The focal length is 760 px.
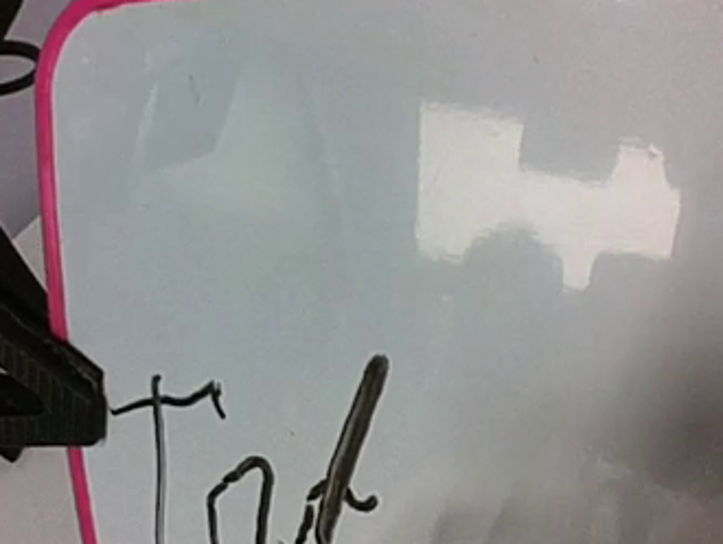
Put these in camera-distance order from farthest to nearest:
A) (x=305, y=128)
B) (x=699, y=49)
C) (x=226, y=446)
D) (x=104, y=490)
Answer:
(x=104, y=490) > (x=226, y=446) > (x=305, y=128) > (x=699, y=49)

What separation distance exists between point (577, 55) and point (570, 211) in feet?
0.08

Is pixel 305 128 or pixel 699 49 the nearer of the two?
pixel 699 49

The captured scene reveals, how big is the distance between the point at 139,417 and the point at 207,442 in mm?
21

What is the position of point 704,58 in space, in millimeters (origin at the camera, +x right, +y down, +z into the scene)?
(53, -33, 106)

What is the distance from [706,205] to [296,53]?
79mm

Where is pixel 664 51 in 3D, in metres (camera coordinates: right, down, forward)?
(0.048, -0.034, 0.108)

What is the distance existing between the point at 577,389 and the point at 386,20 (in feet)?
0.24

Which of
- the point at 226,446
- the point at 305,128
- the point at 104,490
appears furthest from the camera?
the point at 104,490

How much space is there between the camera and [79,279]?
17.8 centimetres

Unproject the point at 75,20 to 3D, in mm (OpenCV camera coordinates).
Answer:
(-67, -59, 162)

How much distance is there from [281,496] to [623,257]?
9.1cm

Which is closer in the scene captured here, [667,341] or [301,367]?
[667,341]

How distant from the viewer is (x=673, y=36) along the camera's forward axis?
0.11 meters

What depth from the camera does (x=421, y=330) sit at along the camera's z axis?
13.9cm

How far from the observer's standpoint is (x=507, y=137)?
0.406ft

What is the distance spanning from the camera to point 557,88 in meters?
0.12

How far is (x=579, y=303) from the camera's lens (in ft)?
0.41

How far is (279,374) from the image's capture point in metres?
0.16

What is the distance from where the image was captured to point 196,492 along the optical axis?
17.5 centimetres

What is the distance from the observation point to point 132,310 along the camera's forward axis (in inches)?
6.76

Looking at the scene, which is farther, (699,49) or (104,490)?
(104,490)

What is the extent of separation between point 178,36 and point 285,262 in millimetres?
53
